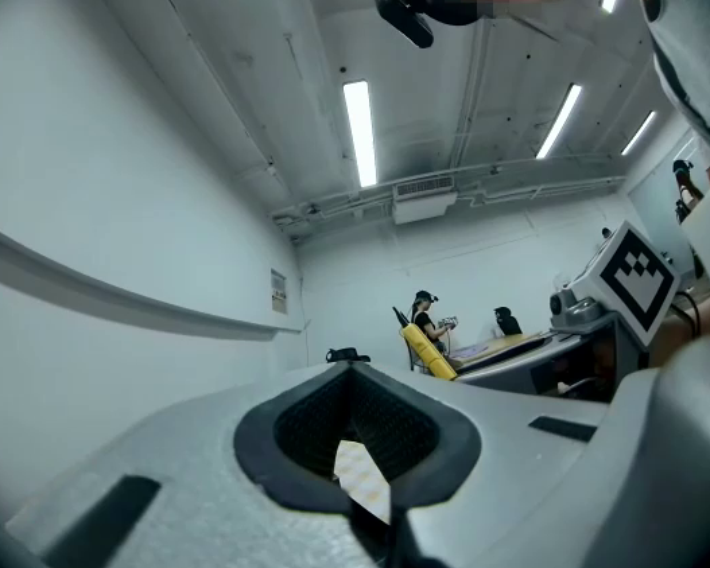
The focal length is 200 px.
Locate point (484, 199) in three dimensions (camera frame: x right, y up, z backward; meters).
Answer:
(2.103, 1.315, -2.806)

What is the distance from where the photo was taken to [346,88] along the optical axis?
3.737 ft

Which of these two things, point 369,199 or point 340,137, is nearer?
point 340,137

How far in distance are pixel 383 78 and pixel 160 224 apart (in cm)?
241.8

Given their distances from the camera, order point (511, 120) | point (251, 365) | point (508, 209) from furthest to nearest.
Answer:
point (508, 209)
point (511, 120)
point (251, 365)

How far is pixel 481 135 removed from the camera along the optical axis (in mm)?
2373

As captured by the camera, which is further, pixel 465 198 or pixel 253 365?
pixel 465 198

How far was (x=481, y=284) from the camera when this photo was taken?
113.62 inches

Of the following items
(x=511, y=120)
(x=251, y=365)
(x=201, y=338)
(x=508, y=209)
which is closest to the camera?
(x=201, y=338)

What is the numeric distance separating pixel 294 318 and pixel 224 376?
4.640 feet

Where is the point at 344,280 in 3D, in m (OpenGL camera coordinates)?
(-0.171, 0.052, -3.219)

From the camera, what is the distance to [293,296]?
2.947m

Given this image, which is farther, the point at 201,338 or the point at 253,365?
the point at 253,365

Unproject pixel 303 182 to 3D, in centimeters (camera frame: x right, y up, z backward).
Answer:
(-70.5, 140.1, -253.7)

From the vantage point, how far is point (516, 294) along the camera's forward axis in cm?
274.9

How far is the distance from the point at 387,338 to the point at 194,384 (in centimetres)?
236.4

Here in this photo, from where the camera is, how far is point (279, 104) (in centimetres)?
149.0

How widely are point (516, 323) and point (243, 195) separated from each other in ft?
12.020

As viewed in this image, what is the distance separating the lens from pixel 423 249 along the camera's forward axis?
3167 mm

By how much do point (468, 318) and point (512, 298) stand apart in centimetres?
83.0

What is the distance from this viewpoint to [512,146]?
2568 mm

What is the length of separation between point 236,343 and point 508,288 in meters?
3.705

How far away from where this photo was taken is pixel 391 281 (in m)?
3.115
